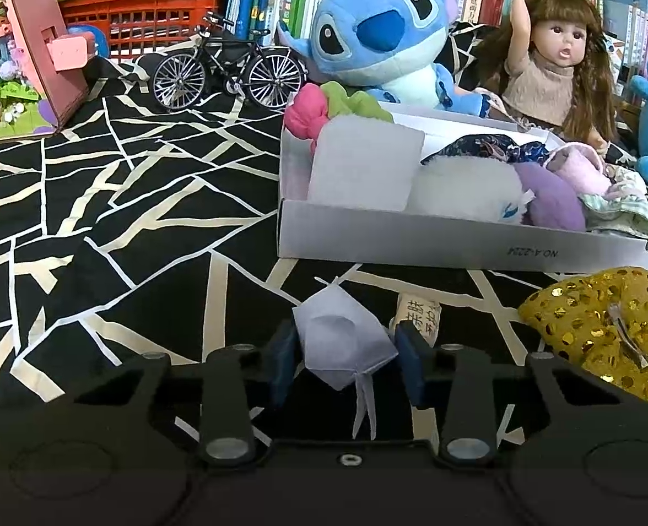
[request] Give me the depth of pixel column 64, row 141. I need it in centimetres.
[reply] Roughly 30.7 cm from the viewpoint.
[request] distance camera pixel column 25, row 73
I need it in centimetres.
[reply] The camera is 28.0 cm from pixel column 25, row 73.
[request] Is it pixel column 485, row 294 or pixel column 474, row 30 that's closer to the camera?
[reply] That's pixel column 485, row 294.
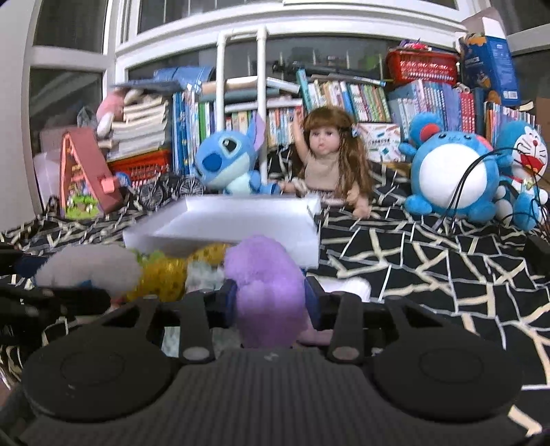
[request] Give me the depth of pixel column 372, row 51. I need it in centimetres.
[reply] Roughly 72.5 cm from the viewpoint.
[request] distance camera pixel column 340, row 165
I need it in centimetres.
[reply] The camera is 51.0 cm from pixel column 340, row 165.
[request] Is it pixel column 142, row 194 or pixel column 252, row 253 that's closer to the camera?
[reply] That's pixel column 252, row 253.
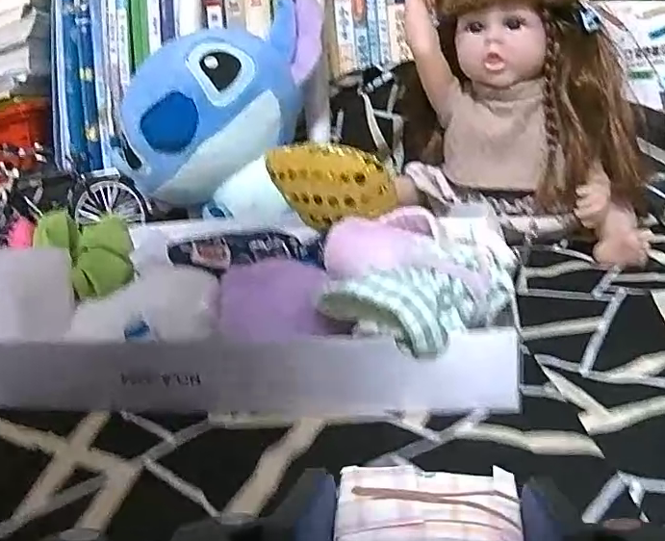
[request] Give me the depth of pixel column 59, row 421. I need it in centimetres.
[reply] Roughly 29.7 cm from the viewpoint.
[request] distance camera pixel column 47, row 458
I need it in centimetres.
[reply] The camera is 26.8 cm from pixel column 47, row 458.
[request] Is it pixel column 222, row 356 or pixel column 149, row 131 that's closer to the camera?
[reply] That's pixel column 222, row 356.
